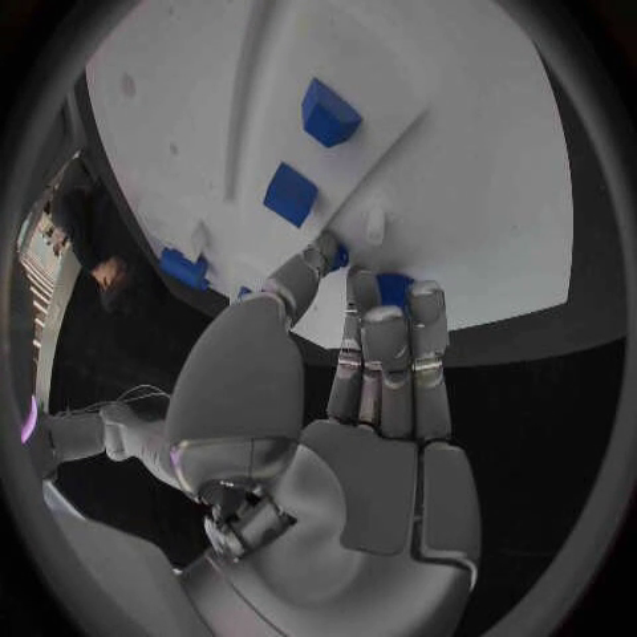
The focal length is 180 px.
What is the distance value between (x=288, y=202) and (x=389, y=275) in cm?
8.8

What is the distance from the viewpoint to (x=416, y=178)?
70 mm

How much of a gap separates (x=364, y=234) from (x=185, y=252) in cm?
20.5

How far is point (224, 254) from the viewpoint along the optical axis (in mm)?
183

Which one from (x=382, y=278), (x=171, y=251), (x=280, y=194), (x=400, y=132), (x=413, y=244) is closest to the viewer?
(x=400, y=132)

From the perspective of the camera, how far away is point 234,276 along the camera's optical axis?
0.738 feet

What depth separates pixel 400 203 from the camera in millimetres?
84

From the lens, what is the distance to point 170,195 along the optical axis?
11.5cm

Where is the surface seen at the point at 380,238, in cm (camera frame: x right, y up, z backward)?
(3.1, 3.4, -8.7)

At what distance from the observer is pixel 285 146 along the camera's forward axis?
69 millimetres

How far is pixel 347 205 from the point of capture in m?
0.096

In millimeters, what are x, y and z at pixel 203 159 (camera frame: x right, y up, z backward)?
(-72, 80, -82)

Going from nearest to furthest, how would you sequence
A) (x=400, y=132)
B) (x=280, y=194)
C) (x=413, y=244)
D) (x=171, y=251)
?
(x=400, y=132)
(x=280, y=194)
(x=413, y=244)
(x=171, y=251)

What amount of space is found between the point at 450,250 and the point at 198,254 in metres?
0.237

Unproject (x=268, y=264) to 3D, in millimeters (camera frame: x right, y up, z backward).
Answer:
(-50, 43, -169)

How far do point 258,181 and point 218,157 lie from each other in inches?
1.09

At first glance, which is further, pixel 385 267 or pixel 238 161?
pixel 385 267

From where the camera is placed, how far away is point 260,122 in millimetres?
65

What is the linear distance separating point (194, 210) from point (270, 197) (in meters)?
0.113

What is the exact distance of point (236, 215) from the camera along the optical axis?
12.7cm

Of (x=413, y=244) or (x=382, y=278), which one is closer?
(x=413, y=244)

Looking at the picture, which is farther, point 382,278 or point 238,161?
point 382,278
